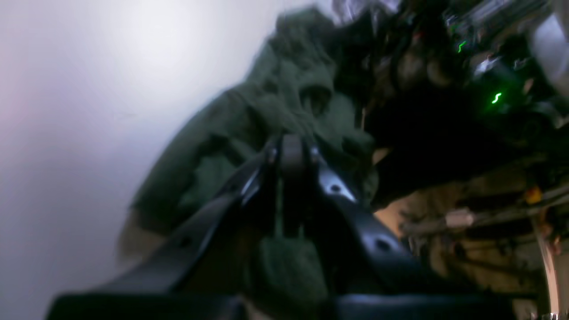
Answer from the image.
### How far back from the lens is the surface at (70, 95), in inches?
approx. 6.3 inches

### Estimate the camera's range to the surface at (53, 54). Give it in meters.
approx. 0.161 meters

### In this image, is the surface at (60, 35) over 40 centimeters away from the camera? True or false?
false

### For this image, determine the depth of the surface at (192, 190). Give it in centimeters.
approx. 16.2 centimeters

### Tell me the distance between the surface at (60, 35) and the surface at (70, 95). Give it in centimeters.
approx. 4.8 centimeters

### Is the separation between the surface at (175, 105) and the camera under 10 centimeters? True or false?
false

